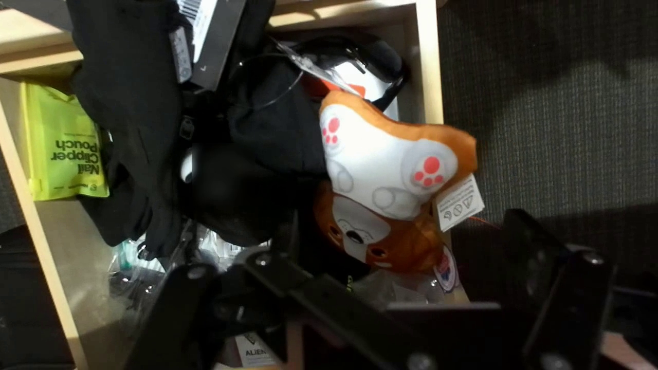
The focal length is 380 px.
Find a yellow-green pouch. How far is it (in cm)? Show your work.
Location: (61, 144)
Opposite edges: (57, 89), (70, 198)
Size in pixels = √((70 - 57)² + (198 - 89)²) = 110 px
True size ≈ 9.2 cm
Depth = focal length × true size / size in pixels = 380 × 9.2 / 110 = 31.8 cm
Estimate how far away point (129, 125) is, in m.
0.24
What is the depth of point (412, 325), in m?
0.09
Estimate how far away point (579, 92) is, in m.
0.83
